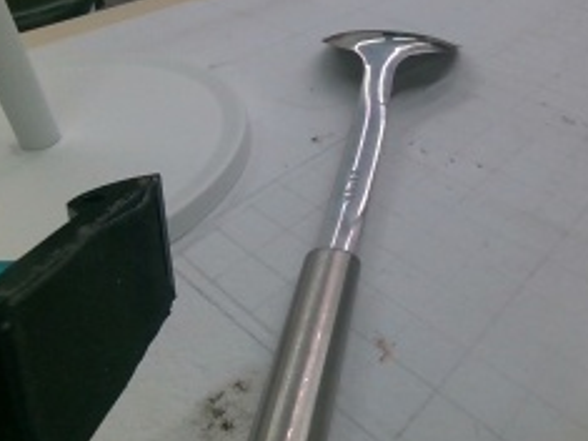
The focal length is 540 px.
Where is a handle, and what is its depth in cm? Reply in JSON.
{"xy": [288, 437], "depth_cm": 16.1}
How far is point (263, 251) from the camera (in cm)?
22.5
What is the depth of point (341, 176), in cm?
25.9
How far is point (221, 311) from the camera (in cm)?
19.9
